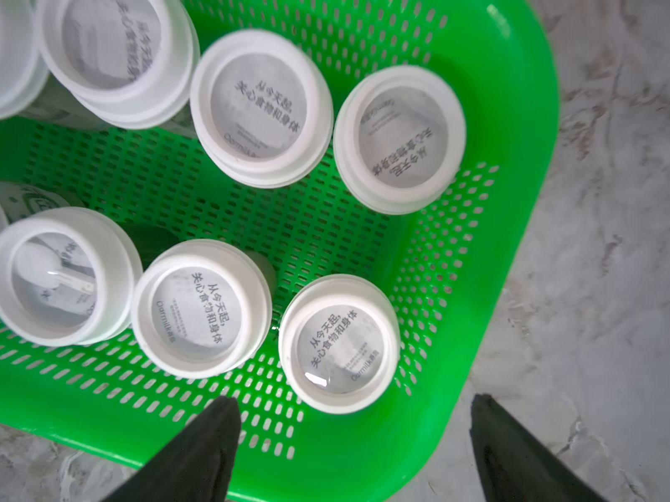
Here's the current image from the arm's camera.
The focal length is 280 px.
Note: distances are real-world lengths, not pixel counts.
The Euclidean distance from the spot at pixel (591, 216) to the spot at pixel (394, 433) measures 23.0 centimeters.
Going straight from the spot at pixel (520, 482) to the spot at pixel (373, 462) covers 10.3 centimeters.
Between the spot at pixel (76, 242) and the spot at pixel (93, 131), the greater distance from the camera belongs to the spot at pixel (93, 131).
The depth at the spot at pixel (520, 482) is 6.6 centimeters.
